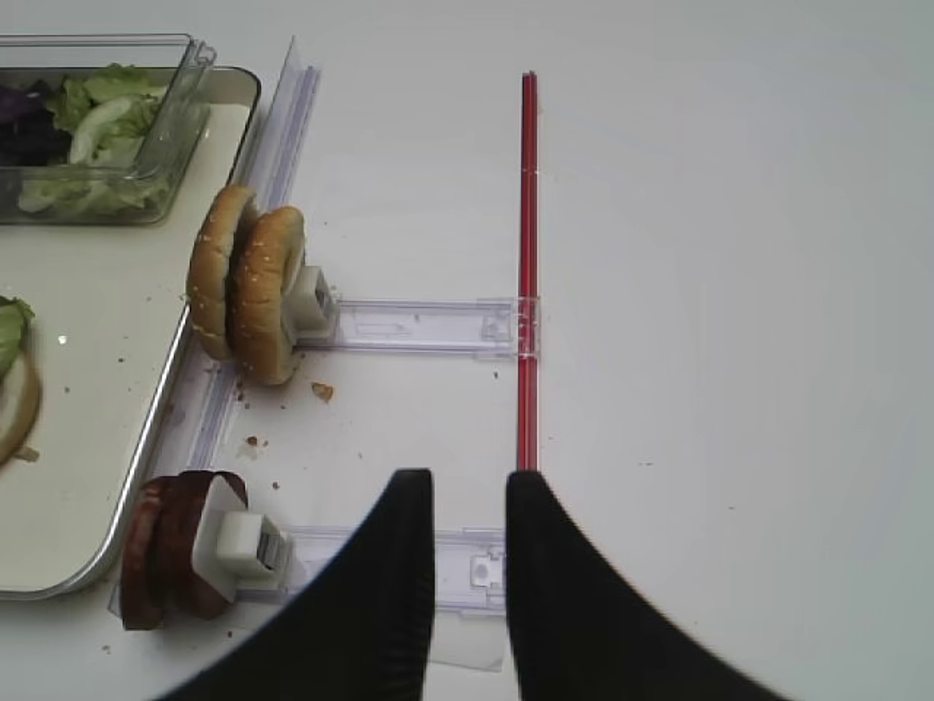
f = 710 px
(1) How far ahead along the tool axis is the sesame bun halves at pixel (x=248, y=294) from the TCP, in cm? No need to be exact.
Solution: It's 21 cm.
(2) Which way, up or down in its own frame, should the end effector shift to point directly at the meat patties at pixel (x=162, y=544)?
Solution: Go down.
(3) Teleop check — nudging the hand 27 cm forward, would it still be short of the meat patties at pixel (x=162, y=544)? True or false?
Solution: false
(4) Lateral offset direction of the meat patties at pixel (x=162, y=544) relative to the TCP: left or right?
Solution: I'm going with left.
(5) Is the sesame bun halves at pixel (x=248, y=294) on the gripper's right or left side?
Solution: The sesame bun halves at pixel (x=248, y=294)? left.
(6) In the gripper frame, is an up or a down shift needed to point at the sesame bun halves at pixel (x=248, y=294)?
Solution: Move the gripper down.
